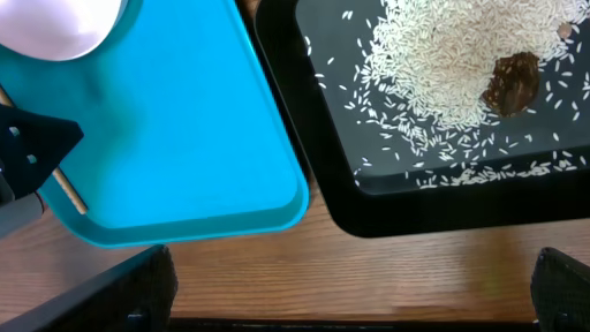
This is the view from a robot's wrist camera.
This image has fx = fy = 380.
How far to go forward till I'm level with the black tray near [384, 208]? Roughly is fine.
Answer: approximately 18 centimeters
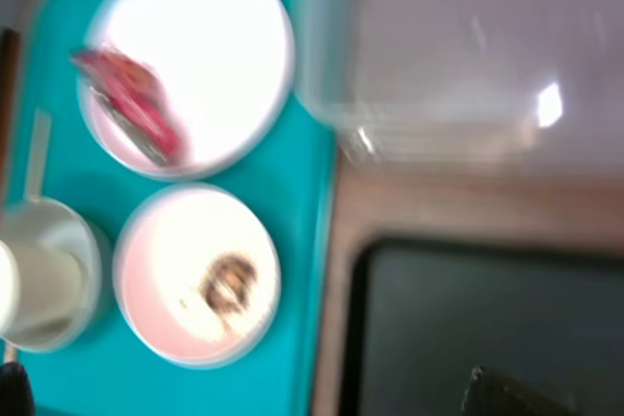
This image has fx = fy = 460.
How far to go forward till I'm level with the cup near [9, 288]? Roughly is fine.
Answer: approximately 20 centimeters
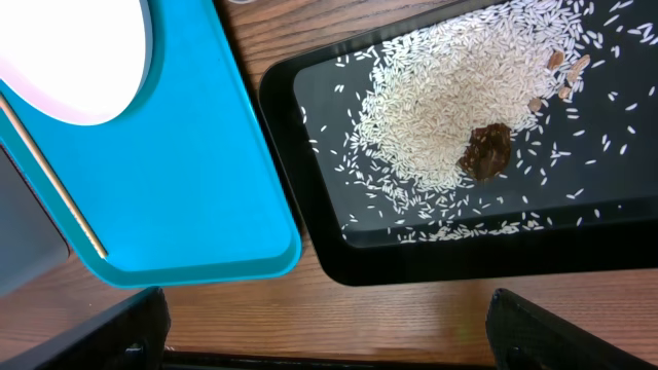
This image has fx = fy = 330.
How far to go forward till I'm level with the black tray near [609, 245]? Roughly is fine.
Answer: approximately 13 centimeters
